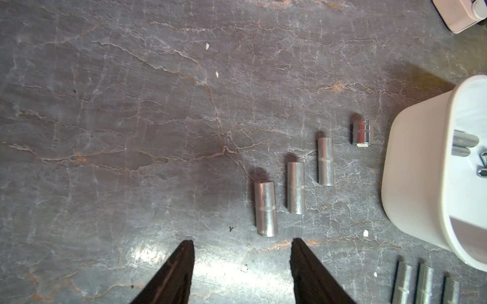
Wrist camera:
**sideways offset the slim socket seen at (325,141) vs gripper
A rough figure will do.**
For the slim socket seen at (325,141): 0.09 m to the right.

**sideways offset the shorter socket seen at (403,276) vs gripper
A rough figure will do.**
For the shorter socket seen at (403,276): 0.18 m to the right.

**sideways offset the long silver socket seen at (266,212) vs gripper
A rough figure will do.**
For the long silver socket seen at (266,212): 0.02 m to the right.

**How far is the shorter socket seen at (403,276) beyond where the jaws currently end, along the gripper axis? A rough figure will do.**
That'd be 0.05 m.

**How far is the slim socket seen at (325,141) beyond where the jaws currently end, along the gripper axis? A rough figure will do.**
That'd be 0.10 m.

